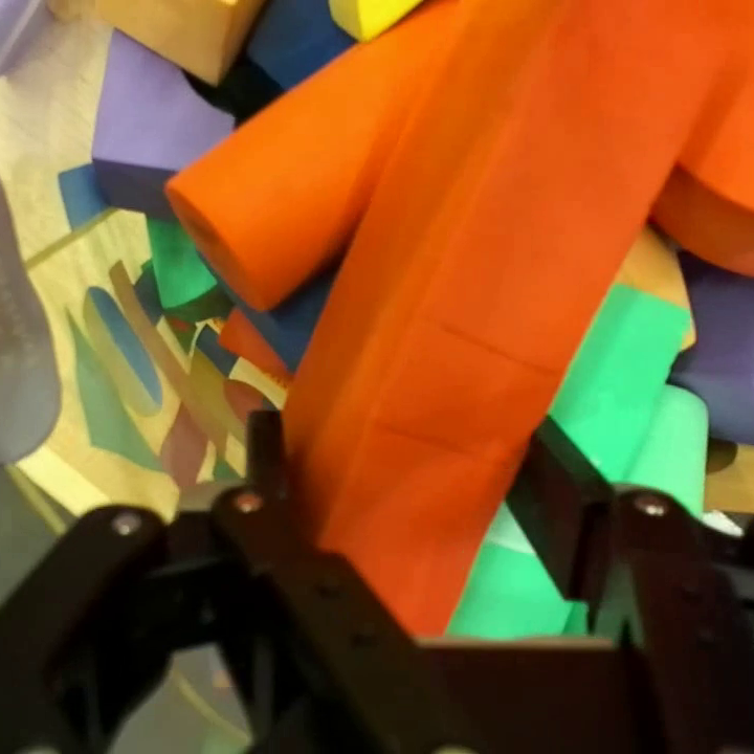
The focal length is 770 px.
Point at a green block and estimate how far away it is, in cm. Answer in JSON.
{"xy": [195, 302], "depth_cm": 25.3}
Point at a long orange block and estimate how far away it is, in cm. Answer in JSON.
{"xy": [553, 116], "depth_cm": 13.0}
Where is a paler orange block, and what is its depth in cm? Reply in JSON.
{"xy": [739, 200], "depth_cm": 15.8}
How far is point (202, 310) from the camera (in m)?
0.266
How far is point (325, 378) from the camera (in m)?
0.153
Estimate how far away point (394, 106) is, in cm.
16.0
